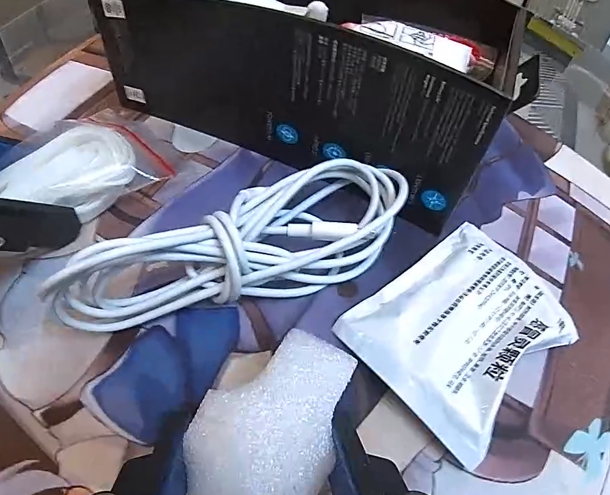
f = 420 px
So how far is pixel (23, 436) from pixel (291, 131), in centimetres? 15.3 cm
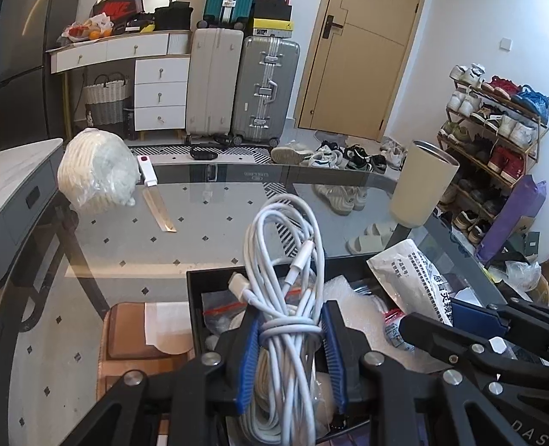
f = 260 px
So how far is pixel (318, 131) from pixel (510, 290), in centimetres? 202.2 cm
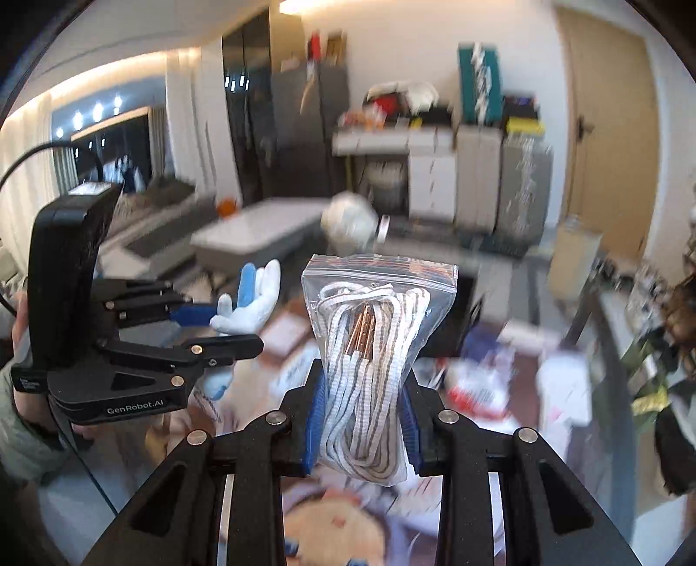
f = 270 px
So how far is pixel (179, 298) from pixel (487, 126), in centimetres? 183.5 cm
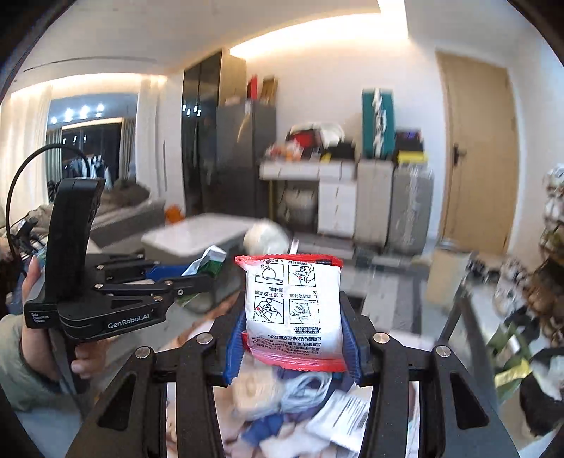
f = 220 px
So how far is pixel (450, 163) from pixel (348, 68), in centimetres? 142.4 cm
